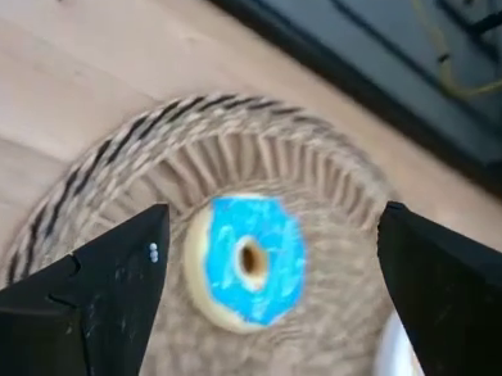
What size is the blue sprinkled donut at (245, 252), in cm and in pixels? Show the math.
Physical size: about 7.8 cm
Opposite edges: (245, 194), (245, 331)
Apparent size = 331 - 194 = 137 px
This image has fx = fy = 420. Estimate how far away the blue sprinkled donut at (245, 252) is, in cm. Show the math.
Distance from the camera = focal length * physical size / apparent size = 420 * 7.8 / 137 = 23.9 cm
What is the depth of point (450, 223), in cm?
43.9
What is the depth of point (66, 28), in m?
0.236
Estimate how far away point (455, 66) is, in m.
2.288
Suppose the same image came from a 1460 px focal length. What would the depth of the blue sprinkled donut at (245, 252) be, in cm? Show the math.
Distance from the camera = focal length * physical size / apparent size = 1460 * 7.8 / 137 = 83.1 cm
